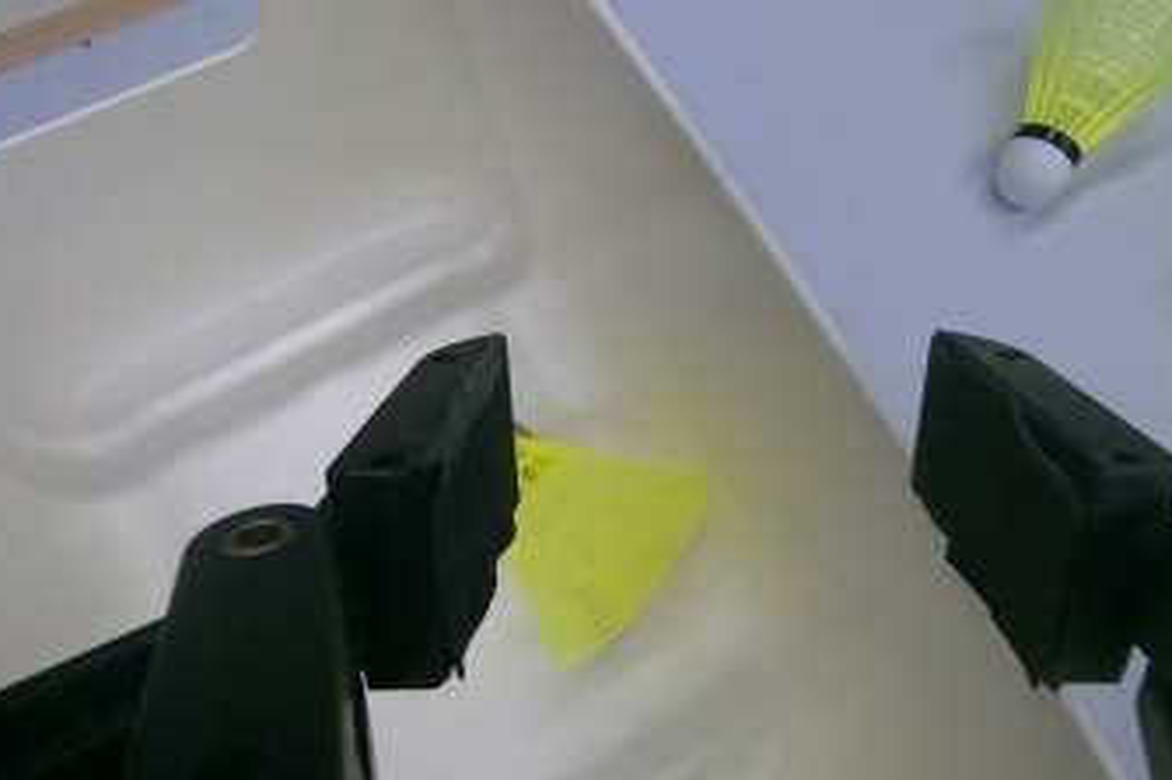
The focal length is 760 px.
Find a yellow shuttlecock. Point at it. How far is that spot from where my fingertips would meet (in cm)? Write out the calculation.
Where the fingertips would meet: at (698, 387), depth ≈ 10.8 cm
Yellow shuttlecock: at (613, 540), depth ≈ 22.3 cm
Forward = object depth − fingertip depth = 22.3 − 10.8 = 11.5 cm
Right of the fingertips ≈ -2.0 cm
Down from the fingertips ≈ 4.0 cm
Straight-line distance = √(forward² + right² + down²) = √(11.5² + (-2.0)² + 4.0²) = 12.3 cm
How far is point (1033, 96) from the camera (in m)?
0.28
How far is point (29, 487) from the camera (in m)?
0.24
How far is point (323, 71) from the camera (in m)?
0.22
